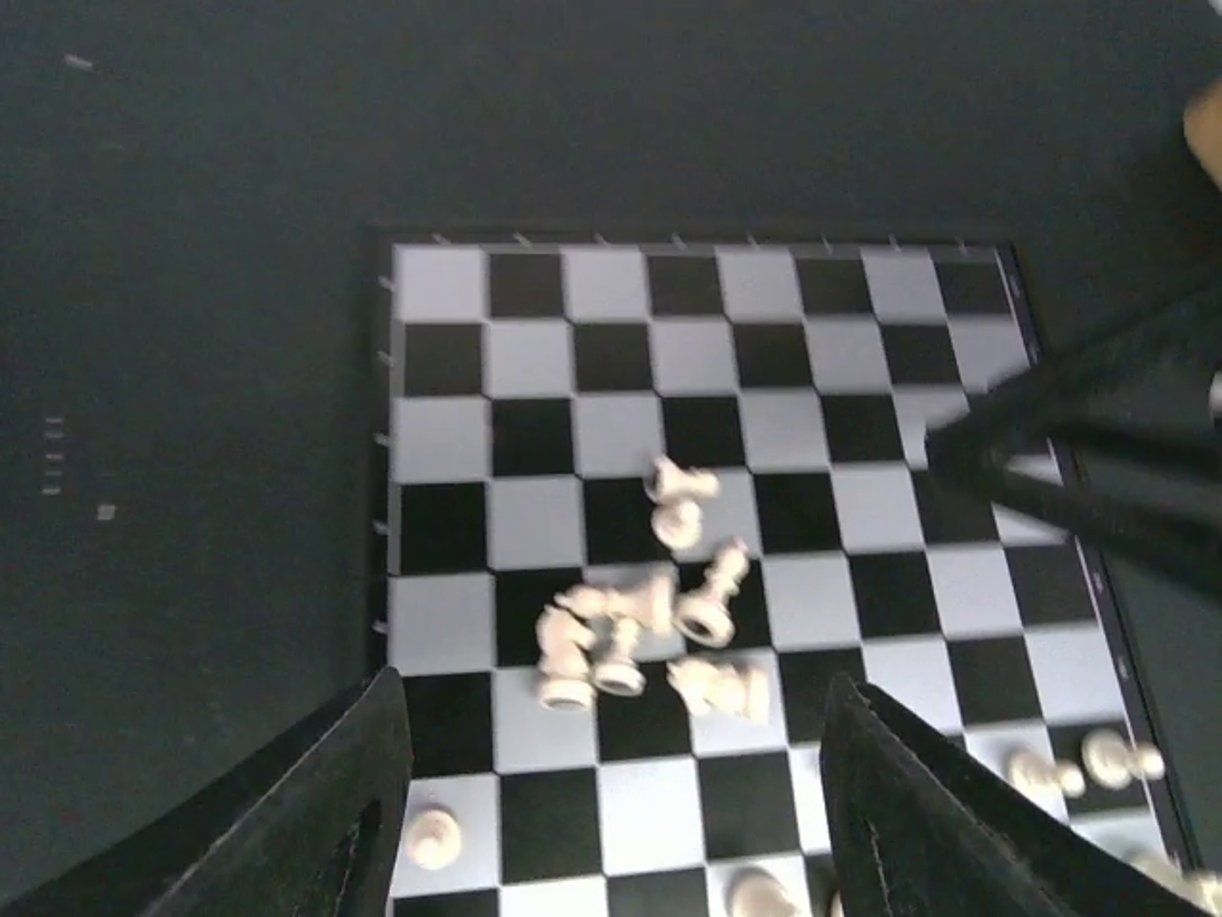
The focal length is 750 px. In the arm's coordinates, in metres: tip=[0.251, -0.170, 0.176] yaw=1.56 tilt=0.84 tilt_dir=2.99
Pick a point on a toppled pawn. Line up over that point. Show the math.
Toppled pawn: pixel (701, 616)
Where the gripper would land: (547, 744)
Error right in the picture ≈ 0.046 m
Error up in the picture ≈ 0.038 m
Picture right, in the arm's axes = (cos(yaw), sin(yaw)) = (cos(1.56), sin(1.56)) = (0.011, 1.000)
Picture up, in the arm's axes = (-sin(yaw), cos(yaw)) = (-1.000, 0.011)
Move = error right × picture right + error up × picture up = 0.046 × (0.011, 1.000) + 0.038 × (-1.000, 0.011) = (-0.037, 0.046) m
New position = tip + move = (0.251, -0.170) + (-0.037, 0.046) = (0.214, -0.124) m
Distance to move = √((-0.037)² + 0.046²) = 0.059 m
Lined up before the move (within 0.02 m)? 0.059 ≥ 0.02, so no
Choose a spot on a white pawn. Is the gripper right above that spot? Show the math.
White pawn: pixel (1114, 763)
Where the gripper would land: (547, 744)
Error right in the picture ≈ 0.190 m
Error up in the picture ≈ -0.004 m
Picture right, in the arm's axes = (cos(yaw), sin(yaw)) = (cos(1.56), sin(1.56)) = (0.011, 1.000)
Picture up, in the arm's axes = (-sin(yaw), cos(yaw)) = (-1.000, 0.011)
Move = error right × picture right + error up × picture up = 0.190 × (0.011, 1.000) + (-0.004) × (-1.000, 0.011) = (0.006, 0.190) m
New position = tip + move = (0.251, -0.170) + (0.006, 0.190) = (0.257, 0.020) m
Distance to move = √(0.006² + 0.190²) = 0.190 m
Lined up (within 0.02 m)? 0.190 ≥ 0.02, so no
